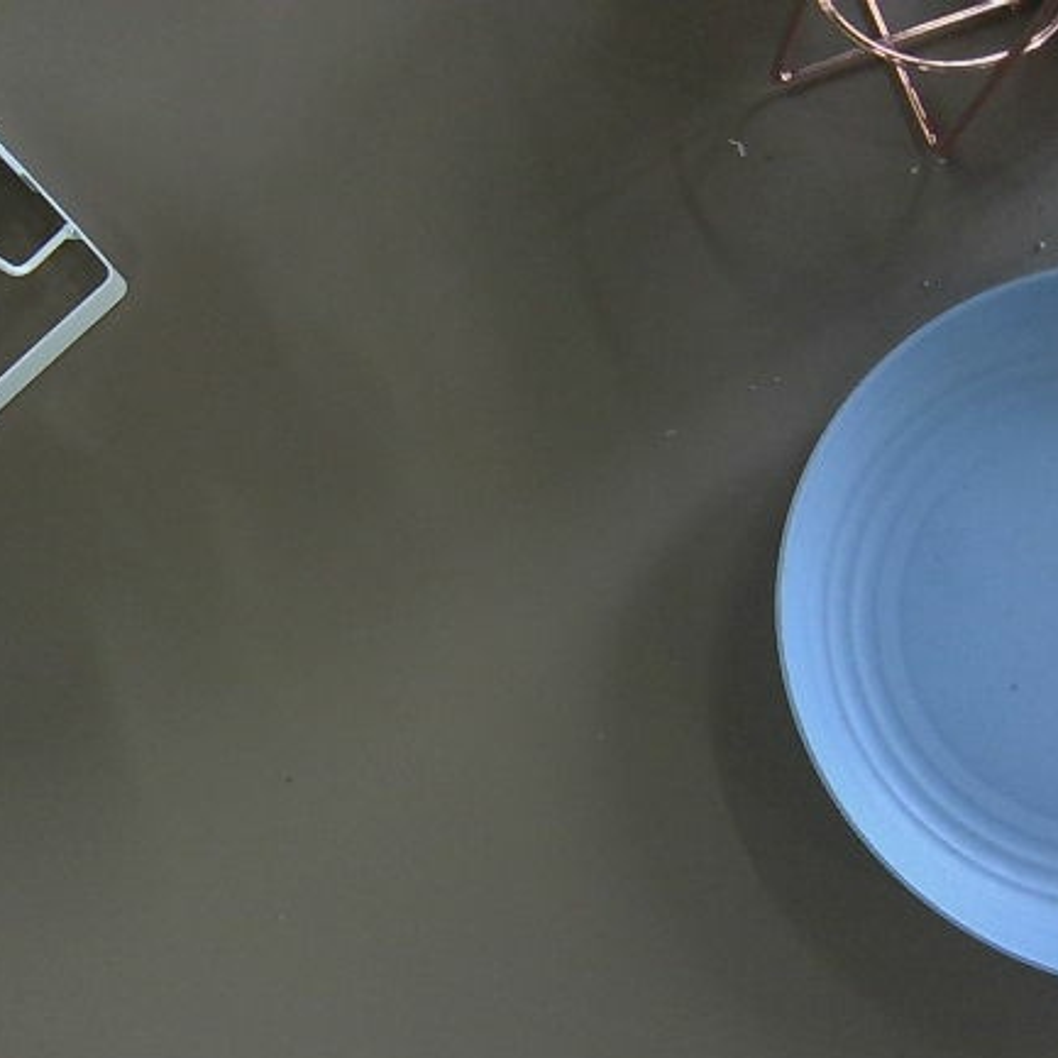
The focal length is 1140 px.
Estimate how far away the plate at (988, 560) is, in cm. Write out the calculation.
Actual size: about 20.2 cm
Edge pixels: (987, 291), (987, 941)
Apparent size = 941 - 291 = 650 px
Depth = focal length * actual size / apparent size = 1140 * 20.2 / 650 = 35.4 cm
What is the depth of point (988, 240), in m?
0.39
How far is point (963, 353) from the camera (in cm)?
36.6
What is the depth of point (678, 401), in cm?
39.4
